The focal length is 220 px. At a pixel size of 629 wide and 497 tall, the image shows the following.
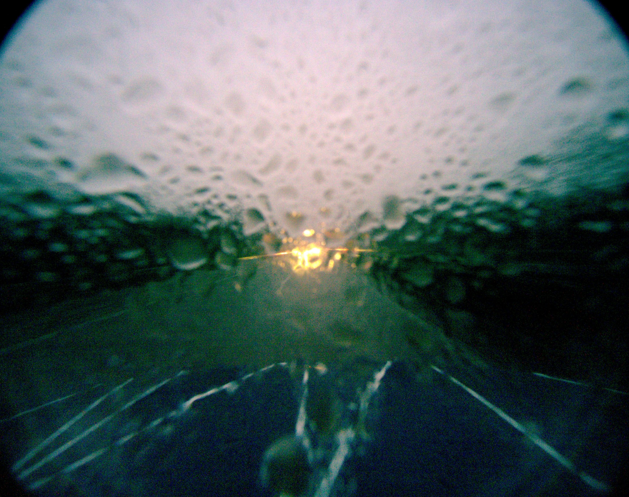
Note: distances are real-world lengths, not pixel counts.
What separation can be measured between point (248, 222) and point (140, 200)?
25993 millimetres

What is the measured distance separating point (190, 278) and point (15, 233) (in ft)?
86.1

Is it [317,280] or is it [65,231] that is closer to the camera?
[317,280]

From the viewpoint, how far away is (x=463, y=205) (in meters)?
57.7

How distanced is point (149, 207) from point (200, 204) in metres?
15.2

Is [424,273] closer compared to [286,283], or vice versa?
[424,273]

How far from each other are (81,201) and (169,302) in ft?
83.0

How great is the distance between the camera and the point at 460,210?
187 ft

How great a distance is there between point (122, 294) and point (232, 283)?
4447mm

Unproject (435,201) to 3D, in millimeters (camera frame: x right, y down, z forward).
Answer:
(35029, -14539, 64806)

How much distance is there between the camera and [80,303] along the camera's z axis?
26.4ft

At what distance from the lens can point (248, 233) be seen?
58.9 metres

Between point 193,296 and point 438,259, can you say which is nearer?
point 438,259

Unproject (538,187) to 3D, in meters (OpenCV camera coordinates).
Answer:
(35.41, -10.10, 35.15)

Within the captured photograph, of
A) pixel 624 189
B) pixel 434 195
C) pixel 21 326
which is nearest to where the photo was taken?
pixel 624 189

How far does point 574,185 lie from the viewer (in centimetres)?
2980

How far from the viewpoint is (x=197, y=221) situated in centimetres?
5865

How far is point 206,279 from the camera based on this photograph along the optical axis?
43.9 feet

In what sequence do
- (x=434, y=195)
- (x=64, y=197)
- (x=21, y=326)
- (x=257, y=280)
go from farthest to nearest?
(x=434, y=195)
(x=64, y=197)
(x=257, y=280)
(x=21, y=326)

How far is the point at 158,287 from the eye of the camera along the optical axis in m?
11.2

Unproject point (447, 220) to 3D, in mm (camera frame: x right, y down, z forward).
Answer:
(33832, -7756, 56811)

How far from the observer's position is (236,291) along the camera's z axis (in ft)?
30.2

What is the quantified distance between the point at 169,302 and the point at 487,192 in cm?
6044
